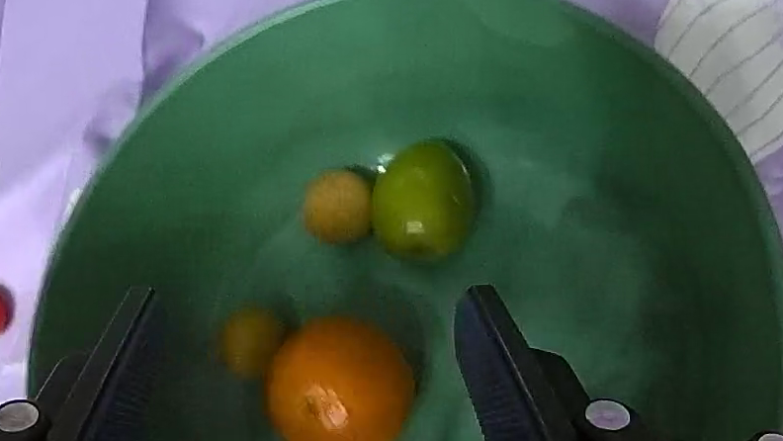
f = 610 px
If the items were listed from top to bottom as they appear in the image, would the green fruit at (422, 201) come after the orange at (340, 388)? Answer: no
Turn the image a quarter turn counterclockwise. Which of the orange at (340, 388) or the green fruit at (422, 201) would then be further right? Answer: the orange
